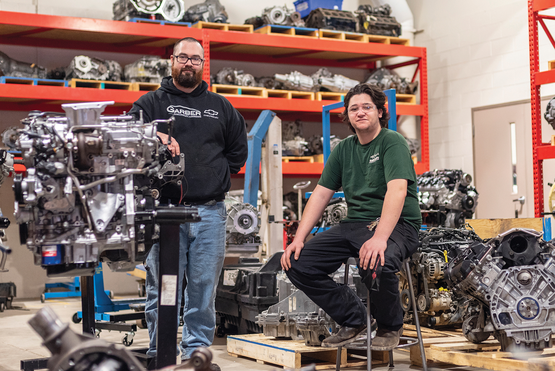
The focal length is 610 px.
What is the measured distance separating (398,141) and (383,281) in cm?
79

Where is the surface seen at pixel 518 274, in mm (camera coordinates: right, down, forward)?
(1375, 505, 3457)

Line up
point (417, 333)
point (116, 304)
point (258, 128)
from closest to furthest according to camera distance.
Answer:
1. point (417, 333)
2. point (116, 304)
3. point (258, 128)

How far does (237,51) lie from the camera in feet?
30.0

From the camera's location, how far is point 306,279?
11.1ft

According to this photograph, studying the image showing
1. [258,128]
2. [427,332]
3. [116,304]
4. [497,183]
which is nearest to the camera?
[427,332]

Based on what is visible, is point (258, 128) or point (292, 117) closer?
point (258, 128)

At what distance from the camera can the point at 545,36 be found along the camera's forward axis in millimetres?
8086

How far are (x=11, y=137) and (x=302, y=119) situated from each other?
14.3 feet

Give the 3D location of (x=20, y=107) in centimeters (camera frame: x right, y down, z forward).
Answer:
(-334, -101, 788)

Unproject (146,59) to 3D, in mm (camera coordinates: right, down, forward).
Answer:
(-1665, -1609, 7738)

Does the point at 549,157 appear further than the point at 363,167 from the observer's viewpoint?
Yes

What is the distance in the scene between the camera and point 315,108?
8664 millimetres

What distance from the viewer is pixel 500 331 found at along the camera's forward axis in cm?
349

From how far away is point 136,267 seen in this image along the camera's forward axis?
20.3 ft

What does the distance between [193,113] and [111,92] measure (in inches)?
175

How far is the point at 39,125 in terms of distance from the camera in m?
2.55

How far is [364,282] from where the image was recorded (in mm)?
3219

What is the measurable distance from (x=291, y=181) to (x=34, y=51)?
412cm

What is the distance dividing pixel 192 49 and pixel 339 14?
616 centimetres

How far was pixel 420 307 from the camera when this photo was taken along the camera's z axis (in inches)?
174

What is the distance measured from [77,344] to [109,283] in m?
6.38

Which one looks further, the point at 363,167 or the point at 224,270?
the point at 224,270
